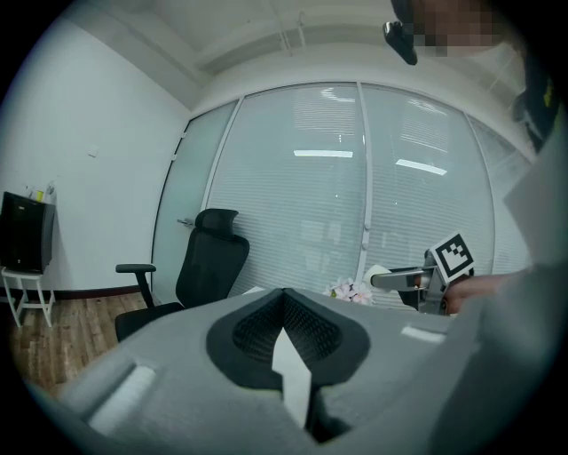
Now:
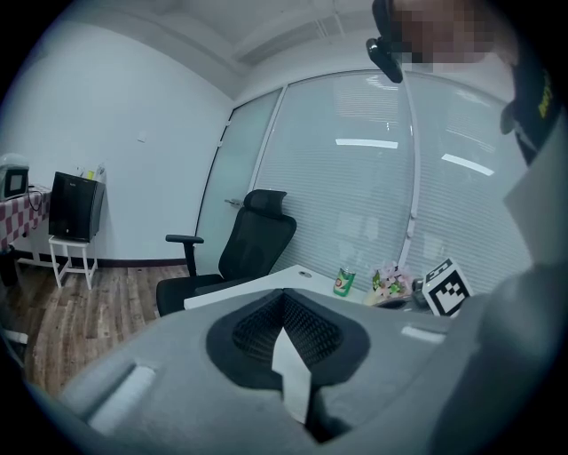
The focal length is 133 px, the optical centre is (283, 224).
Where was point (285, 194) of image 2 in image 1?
[237, 212]
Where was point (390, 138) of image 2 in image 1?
[344, 148]
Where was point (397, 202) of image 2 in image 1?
[350, 214]
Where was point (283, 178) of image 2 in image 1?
[236, 194]
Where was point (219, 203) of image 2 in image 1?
[173, 223]
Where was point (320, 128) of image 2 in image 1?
[273, 142]
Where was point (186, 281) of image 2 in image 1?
[145, 312]
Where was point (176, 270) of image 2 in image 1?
[136, 298]
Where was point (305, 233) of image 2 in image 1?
[261, 252]
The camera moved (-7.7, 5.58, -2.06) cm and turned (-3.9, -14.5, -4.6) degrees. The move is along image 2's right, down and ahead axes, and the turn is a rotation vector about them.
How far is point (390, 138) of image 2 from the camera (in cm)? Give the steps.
Same point in image 1: (344, 148)
Lens distortion: too large to triangulate
Depth by eye ≈ 58.5 cm
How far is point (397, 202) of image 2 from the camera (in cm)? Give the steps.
Same point in image 1: (350, 214)
Lens distortion: too large to triangulate
Depth by eye ≈ 57.1 cm
